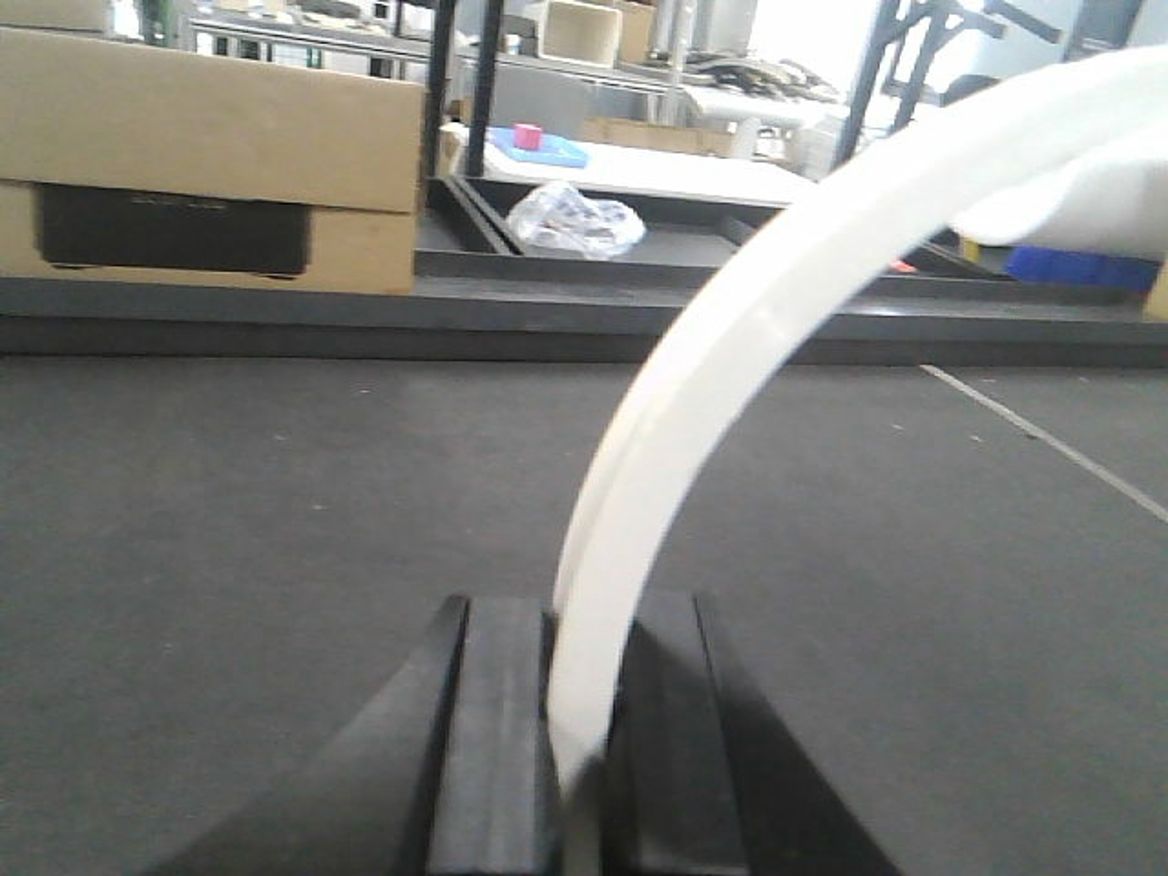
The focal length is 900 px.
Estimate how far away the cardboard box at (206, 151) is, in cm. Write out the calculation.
True size ≈ 21.3 cm
Opposite edges: (199, 283), (212, 57)
Size in pixels = √((212 − 199)² + (283 − 57)²) = 226 px
Depth = focal length × true size / size in pixels = 900 × 21.3 / 226 = 84.8 cm
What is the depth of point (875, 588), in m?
0.75
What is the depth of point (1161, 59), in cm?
10.0
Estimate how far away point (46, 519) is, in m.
0.65
